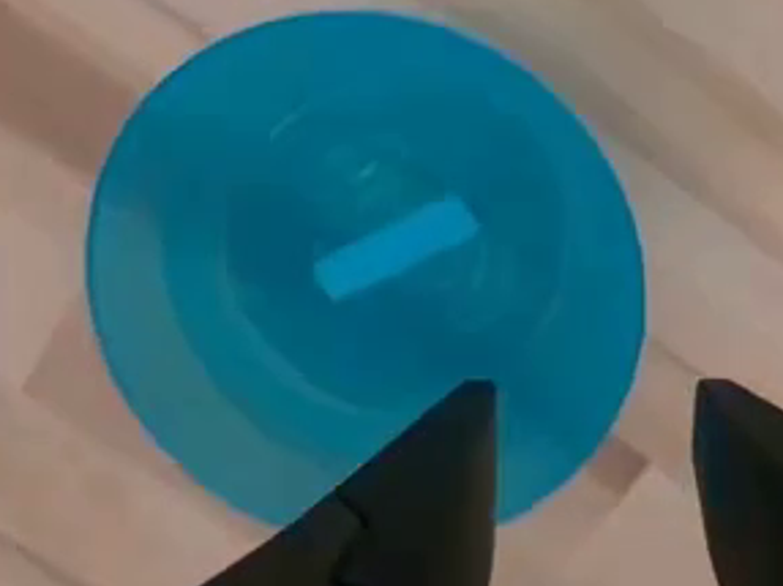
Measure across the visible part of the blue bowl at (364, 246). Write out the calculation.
Physical size ≈ 14.2 cm
Edges: (88, 269), (639, 263)
Size in pixels = √((639 - 88)² + (269 - 263)²) = 551 px
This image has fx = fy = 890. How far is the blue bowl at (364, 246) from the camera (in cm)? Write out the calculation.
Depth = focal length × physical size / size in pixels = 890 × 14.2 / 551 = 22.9 cm
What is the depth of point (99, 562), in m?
0.261
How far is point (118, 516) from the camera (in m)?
0.256
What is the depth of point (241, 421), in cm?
23.8
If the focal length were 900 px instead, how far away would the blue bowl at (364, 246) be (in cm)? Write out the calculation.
Depth = focal length × physical size / size in pixels = 900 × 14.2 / 551 = 23.2 cm
